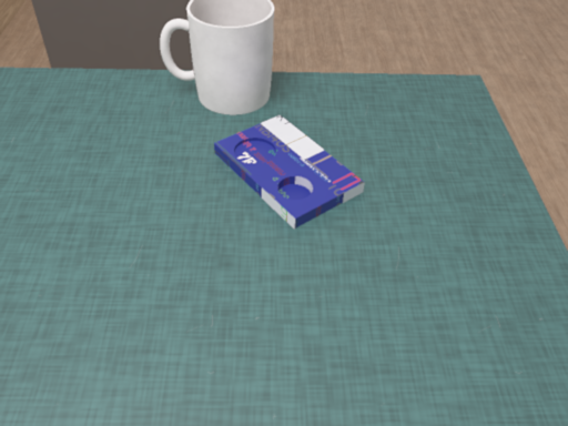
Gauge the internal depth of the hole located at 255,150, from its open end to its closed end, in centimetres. roughly 0.4 centimeters
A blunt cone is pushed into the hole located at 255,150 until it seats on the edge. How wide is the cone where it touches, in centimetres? roughly 4.3 centimeters
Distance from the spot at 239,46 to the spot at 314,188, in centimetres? roughly 17.1 centimeters
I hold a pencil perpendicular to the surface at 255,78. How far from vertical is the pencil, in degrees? roughly 88 deg
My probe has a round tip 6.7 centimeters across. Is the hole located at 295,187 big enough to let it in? nope
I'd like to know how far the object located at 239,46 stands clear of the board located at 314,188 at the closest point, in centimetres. roughly 3.8 centimeters
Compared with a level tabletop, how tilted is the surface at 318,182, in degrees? roughly 1 deg
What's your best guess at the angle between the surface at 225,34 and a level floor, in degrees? roughly 90 deg
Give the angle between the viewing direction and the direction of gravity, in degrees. roughly 45 deg
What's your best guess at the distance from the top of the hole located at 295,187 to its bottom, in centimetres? roughly 1.0 centimeters
